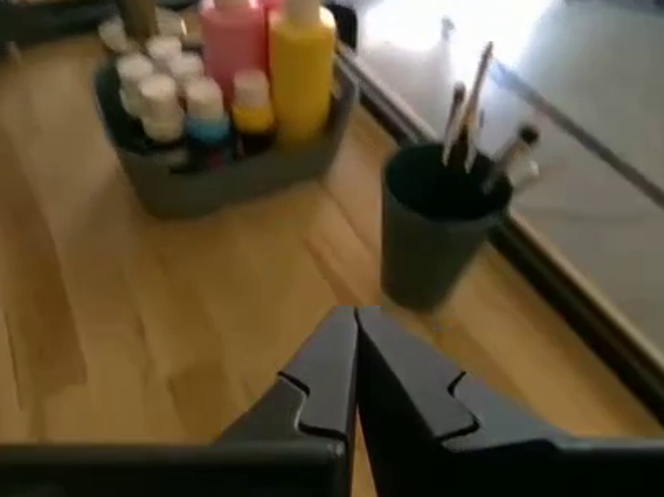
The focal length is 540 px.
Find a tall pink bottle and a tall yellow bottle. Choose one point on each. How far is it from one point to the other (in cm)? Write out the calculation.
Tall pink bottle: pixel (232, 12), depth ≈ 39.5 cm
Tall yellow bottle: pixel (303, 28), depth ≈ 38.6 cm
Gap across the image ≈ 5.5 cm
Depth gap = 39.5 - 38.6 = 0.9 cm
Straight-line distance = √(gap across the image² + depth gap²) = √(5.5² + 0.9²) = 5.6 cm
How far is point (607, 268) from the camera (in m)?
1.52
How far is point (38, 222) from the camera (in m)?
0.44
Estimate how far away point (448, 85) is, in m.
2.10
